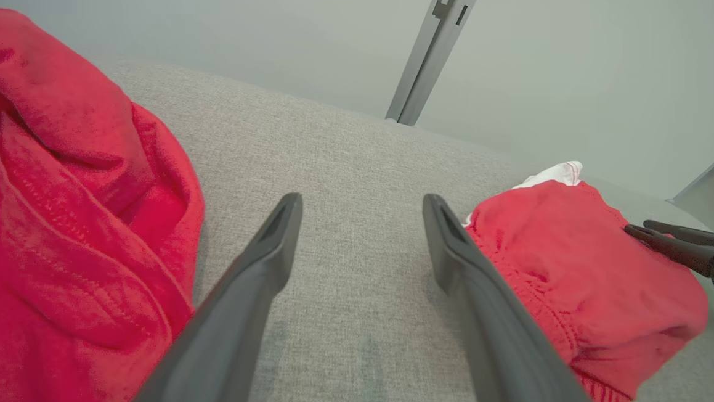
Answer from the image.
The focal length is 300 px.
Looking at this photo, is point (157,124) or the grey post at pixel (433,42) farther from where the picture was taken?
The grey post at pixel (433,42) is the farther one.
How far does point (312,215) lie from the point of view of this shot?
21 cm or so.
Not the pixel distance, the real one: how far is the grey post at pixel (433,42) from point (482,178)?
Looks like 40 cm.
Which one is deeper in the image, point (687,190) or point (113,188)?
Point (687,190) is the farther one.
I'd like to know which is nearer the camera: point (482,178) or point (214,116).
Point (214,116) is nearer the lens.
Depth to point (109,159), please.
Roughly 13 cm from the viewpoint.
Calculate the distance from point (214,116) to point (109,159).
It comes to 15 cm.
